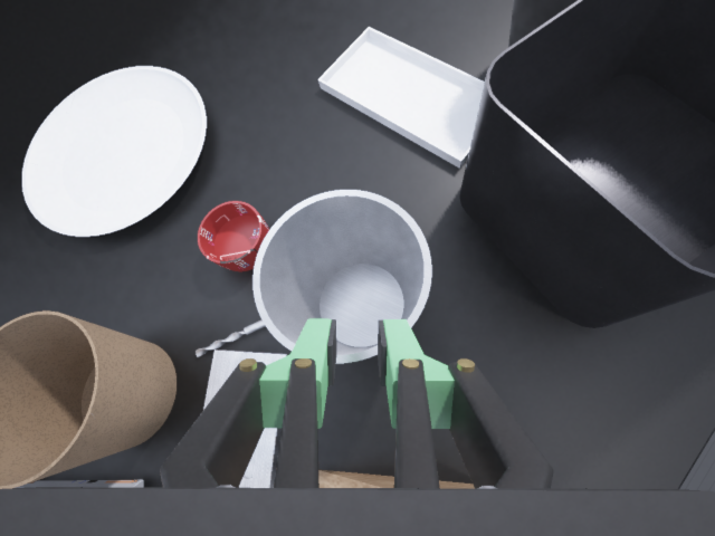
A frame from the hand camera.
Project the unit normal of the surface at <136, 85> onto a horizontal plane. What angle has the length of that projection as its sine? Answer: 22°
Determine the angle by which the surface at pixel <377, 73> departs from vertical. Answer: 90°
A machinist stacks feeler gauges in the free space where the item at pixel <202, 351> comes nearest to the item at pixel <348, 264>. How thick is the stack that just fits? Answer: 2cm
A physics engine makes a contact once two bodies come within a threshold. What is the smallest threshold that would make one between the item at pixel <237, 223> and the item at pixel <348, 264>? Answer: 5cm
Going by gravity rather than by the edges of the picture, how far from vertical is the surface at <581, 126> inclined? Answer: 90°
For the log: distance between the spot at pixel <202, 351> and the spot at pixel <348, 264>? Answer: 12cm
